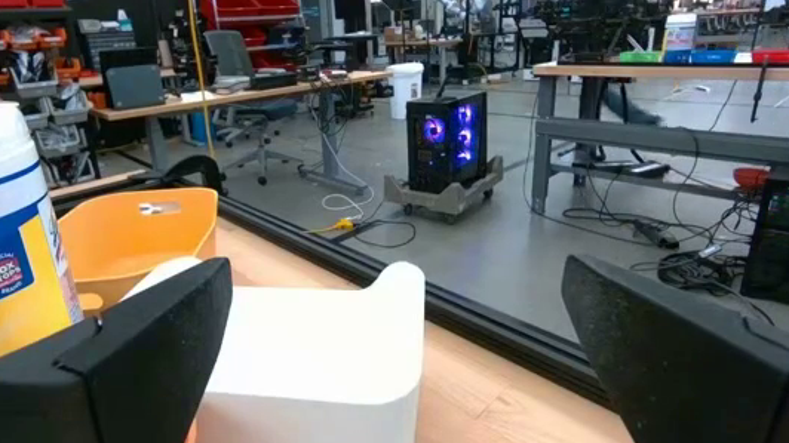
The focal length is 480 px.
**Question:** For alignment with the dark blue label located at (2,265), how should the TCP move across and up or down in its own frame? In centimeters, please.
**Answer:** 13.2 centimetres to the left, 2.7 centimetres down

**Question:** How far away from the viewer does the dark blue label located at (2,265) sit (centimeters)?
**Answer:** 16.7 centimetres

